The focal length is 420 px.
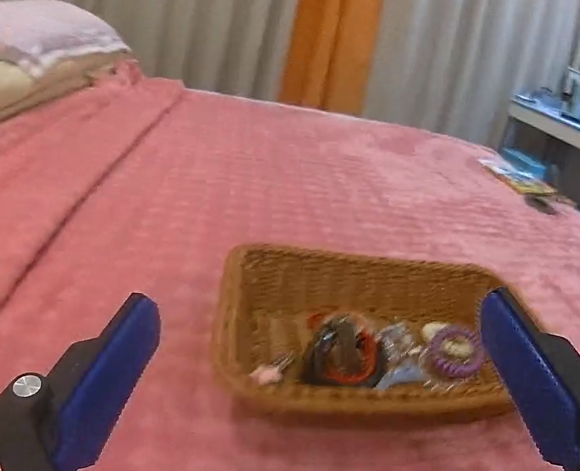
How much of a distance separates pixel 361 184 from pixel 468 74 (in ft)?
5.142

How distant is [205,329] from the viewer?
366mm

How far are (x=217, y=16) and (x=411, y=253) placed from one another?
5.380ft

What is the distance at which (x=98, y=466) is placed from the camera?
0.220m

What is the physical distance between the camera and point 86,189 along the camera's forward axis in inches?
20.79

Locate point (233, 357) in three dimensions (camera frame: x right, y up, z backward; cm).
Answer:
(-3.6, -7.9, -26.3)

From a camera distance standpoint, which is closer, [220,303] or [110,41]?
[220,303]

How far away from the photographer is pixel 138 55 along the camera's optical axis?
180.0 centimetres

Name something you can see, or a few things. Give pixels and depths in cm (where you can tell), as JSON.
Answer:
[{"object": "purple coil band", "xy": [453, 349]}, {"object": "pink bedspread", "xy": [115, 221], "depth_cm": 49.4}, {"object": "wicker basket", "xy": [253, 276], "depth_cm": 39.4}, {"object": "small pink clip", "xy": [268, 372]}]

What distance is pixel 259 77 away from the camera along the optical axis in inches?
75.08

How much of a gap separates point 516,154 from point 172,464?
7.014ft

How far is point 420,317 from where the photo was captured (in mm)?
419

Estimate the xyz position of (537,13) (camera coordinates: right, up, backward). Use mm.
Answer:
(1352, 1188, -1792)

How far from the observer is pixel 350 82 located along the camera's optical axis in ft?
6.382

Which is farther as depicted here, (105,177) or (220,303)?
(105,177)

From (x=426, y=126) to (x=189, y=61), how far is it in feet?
4.098

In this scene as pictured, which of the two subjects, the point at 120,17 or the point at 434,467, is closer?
the point at 434,467

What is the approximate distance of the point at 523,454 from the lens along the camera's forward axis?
10.66 inches
